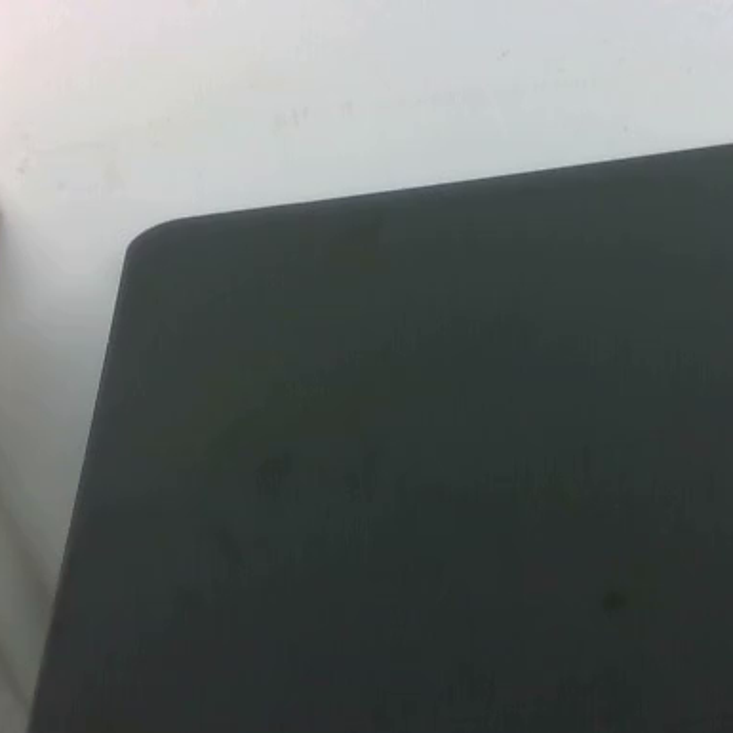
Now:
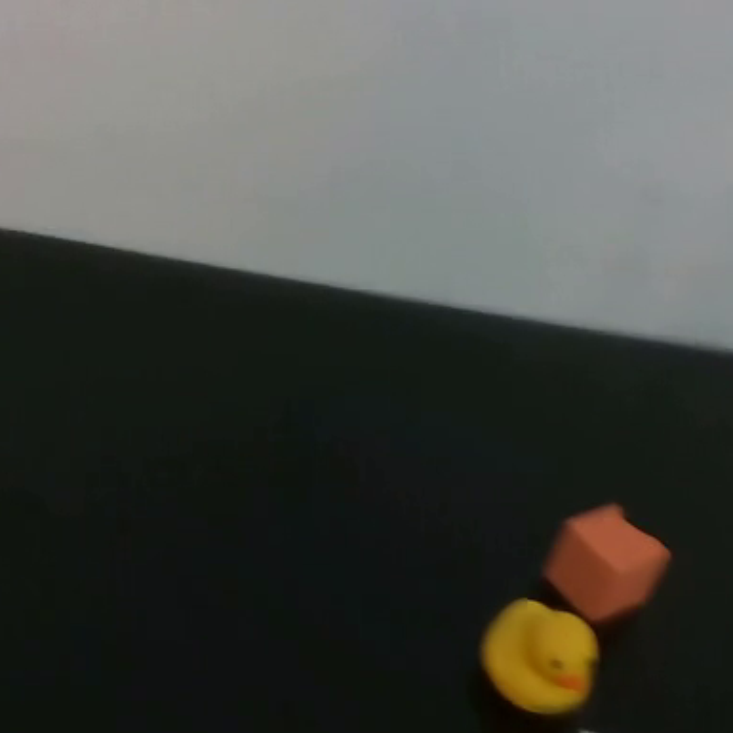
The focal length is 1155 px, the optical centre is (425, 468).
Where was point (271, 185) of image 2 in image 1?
[442, 80]
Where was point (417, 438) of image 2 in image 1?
[676, 293]
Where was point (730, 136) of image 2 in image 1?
out of view
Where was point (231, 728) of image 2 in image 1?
[561, 639]
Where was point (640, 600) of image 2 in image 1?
out of view
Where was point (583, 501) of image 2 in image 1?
out of view
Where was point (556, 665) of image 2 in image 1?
out of view
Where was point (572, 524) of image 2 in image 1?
out of view
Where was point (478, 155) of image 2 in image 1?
out of view
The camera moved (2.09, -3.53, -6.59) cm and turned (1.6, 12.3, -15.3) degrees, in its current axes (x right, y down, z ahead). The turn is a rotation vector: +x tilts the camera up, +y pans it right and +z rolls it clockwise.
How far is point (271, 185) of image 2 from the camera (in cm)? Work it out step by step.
Same point in image 1: (442, 80)
Lens distortion: small
Without the rotation = (442, 80) rotated by (-1.6, -12.3, 15.3) degrees = (294, 97)
Parallax in y = 97 - 185 = -88 px
Pixels from centre = 97 - 468 = -371 px
Depth = (focal length · move down - pixels from centre · move ahead) / parallax = (1155 · (-3.53) - (-371) · (-6.59)) / (-88) = (-4077.15 - 2444.89) / (-88) = -6522.04 / (-88) = 74.1 cm
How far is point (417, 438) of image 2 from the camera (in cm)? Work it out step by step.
Same point in image 1: (676, 293)
Lens distortion: small
Without the rotation = (676, 293) rotated by (-1.6, -12.3, 15.3) degrees = (458, 368)
Parallax in y = 368 - 438 = -70 px
Pixels from centre = 368 - 468 = -100 px
Depth = (focal length · move down - pixels from centre · move ahead) / parallax = (1155 · (-3.53) - (-100) · (-6.59)) / (-70) = (-4077.15 - 659) / (-70) = -4736.15 / (-70) = 67.7 cm
